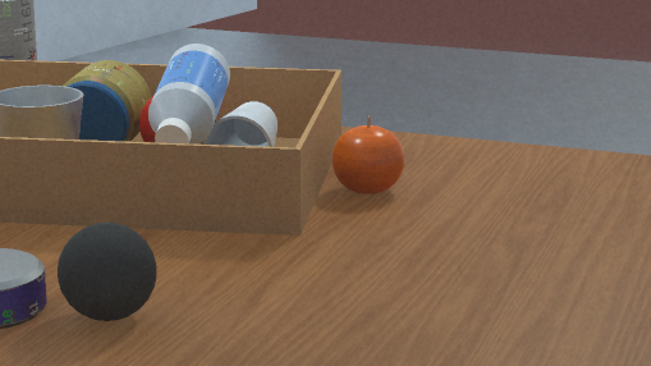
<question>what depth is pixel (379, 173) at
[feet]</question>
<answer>Around 4.3 ft</answer>
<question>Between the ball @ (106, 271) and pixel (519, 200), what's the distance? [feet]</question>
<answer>Around 1.5 ft</answer>
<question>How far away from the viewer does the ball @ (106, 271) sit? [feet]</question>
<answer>Around 3.3 ft</answer>
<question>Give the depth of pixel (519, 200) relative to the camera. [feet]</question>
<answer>Around 4.4 ft</answer>
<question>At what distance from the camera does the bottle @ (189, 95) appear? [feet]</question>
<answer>Around 4.3 ft</answer>
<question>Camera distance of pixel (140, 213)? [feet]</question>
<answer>Around 4.1 ft</answer>
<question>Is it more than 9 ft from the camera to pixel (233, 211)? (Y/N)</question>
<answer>N</answer>
